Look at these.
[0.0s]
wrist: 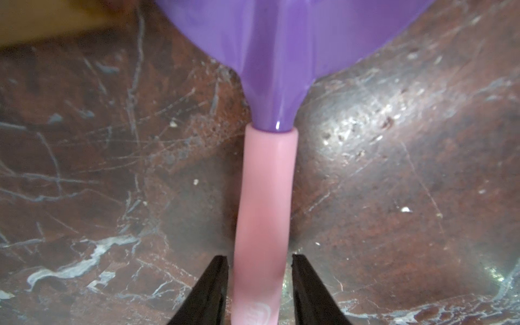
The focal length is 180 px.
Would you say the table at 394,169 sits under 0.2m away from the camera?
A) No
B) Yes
B) Yes
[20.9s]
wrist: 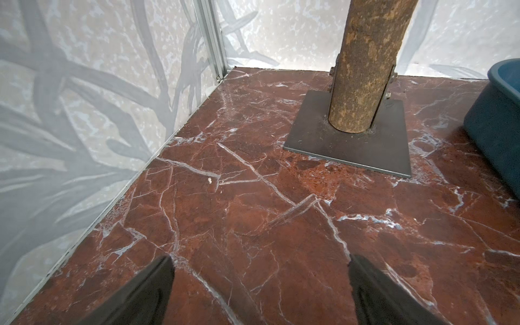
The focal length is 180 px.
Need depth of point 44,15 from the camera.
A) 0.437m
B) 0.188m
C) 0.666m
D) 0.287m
B) 0.188m
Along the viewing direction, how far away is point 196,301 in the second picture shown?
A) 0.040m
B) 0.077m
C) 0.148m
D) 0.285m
C) 0.148m
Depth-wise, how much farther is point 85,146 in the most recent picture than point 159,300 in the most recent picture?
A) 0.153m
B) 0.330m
A) 0.153m
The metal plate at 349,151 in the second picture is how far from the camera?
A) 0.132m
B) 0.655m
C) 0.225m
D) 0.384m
C) 0.225m
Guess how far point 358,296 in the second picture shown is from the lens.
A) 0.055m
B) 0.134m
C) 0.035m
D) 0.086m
D) 0.086m
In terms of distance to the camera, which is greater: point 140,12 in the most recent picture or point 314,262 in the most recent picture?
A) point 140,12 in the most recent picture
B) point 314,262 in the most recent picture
A) point 140,12 in the most recent picture
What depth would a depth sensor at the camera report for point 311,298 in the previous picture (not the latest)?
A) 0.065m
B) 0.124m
A) 0.065m
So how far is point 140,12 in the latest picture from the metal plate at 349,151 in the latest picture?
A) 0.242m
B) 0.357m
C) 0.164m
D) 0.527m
B) 0.357m
